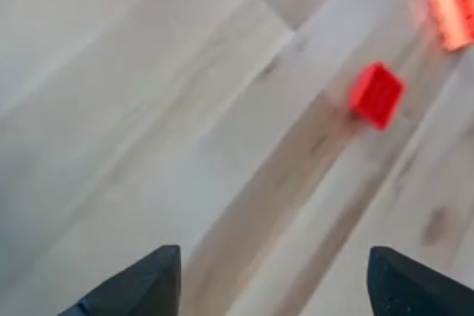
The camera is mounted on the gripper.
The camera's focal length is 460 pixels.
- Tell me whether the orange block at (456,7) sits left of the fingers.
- No
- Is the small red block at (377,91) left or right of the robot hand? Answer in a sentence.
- With the gripper as reference, the small red block at (377,91) sits to the right.
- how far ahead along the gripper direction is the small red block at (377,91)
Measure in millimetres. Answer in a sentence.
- The approach depth from the fingertips to the small red block at (377,91) is about 267 mm.
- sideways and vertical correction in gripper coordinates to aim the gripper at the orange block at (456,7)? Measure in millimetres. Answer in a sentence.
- In the tool frame, pointing the fingers straight at the orange block at (456,7) calls for a shift of 186 mm right and 70 mm up.
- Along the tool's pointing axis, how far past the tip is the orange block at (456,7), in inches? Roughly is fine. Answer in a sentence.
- The fingertips would come level with the orange block at (456,7) after a forward move of 14 in.
